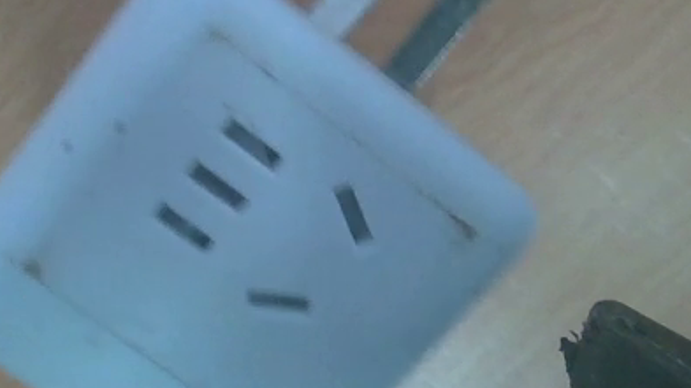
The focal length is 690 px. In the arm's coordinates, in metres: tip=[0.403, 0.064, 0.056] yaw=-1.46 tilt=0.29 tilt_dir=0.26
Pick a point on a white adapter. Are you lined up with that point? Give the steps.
White adapter: at (234, 230)
Going straight down, the gripper lands at: (250, 337)
Offset right in the image ≈ -0.001 m
Offset up in the image ≈ 0.020 m
Image right, in the arm's axes = (cos(yaw), sin(yaw)) = (cos(-1.46), sin(-1.46)) = (0.111, -0.994)
Image up, in the arm's axes = (-sin(yaw), cos(yaw)) = (0.994, 0.111)
Move = offset right · image right + offset up · image up = -0.001 · (0.111, -0.994) + 0.020 · (0.994, 0.111) = (0.020, 0.003) m
New position = tip + move = (0.403, 0.064) + (0.020, 0.003) = (0.423, 0.067) m
Distance to move = √(0.020² + 0.003²) = 0.02022 m
Lined up (within 0.02 m)? 0.02022 ≥ 0.02, so no
